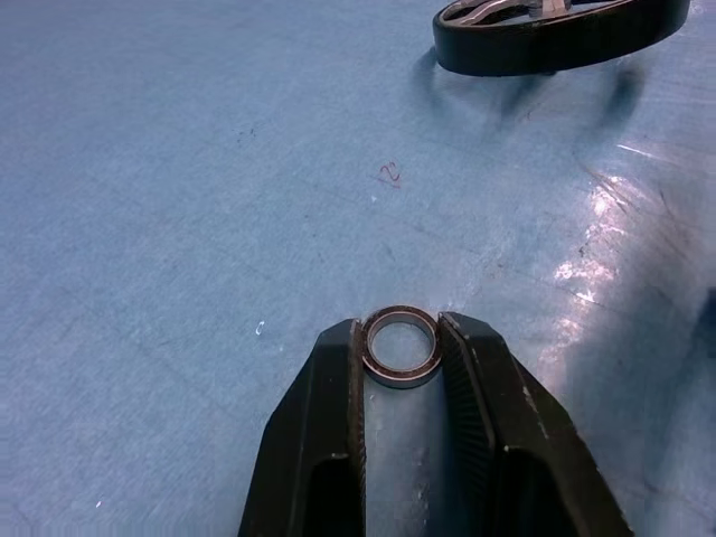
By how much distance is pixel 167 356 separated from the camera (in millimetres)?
104

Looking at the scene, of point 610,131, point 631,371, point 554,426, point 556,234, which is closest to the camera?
point 554,426

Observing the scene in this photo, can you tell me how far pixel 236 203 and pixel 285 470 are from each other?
9.2 cm

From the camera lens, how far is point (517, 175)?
5.22 inches

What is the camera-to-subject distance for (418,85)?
0.164 metres

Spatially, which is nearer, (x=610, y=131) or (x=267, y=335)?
(x=267, y=335)

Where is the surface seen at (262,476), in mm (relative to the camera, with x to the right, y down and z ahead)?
(-14, 28, 61)

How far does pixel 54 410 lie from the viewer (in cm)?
9.9

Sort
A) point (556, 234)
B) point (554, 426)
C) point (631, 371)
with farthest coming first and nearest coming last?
point (556, 234)
point (631, 371)
point (554, 426)

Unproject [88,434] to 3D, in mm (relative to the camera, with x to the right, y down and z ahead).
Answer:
(-59, 35, 95)

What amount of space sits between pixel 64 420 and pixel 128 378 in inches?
0.60

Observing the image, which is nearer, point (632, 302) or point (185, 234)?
point (632, 302)

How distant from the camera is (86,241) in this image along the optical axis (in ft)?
0.424

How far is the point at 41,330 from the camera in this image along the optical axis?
4.40 inches

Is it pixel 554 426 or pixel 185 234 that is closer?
pixel 554 426

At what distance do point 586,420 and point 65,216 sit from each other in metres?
0.154

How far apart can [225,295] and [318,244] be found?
28 millimetres

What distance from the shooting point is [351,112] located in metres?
0.157

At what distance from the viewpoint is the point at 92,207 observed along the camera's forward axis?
5.42 inches

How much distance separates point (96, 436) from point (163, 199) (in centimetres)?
7.3

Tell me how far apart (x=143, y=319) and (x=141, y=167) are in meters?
0.063

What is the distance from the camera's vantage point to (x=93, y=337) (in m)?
0.109

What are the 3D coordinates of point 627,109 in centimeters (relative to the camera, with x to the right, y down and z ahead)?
(9.1, -5.7, 14.8)
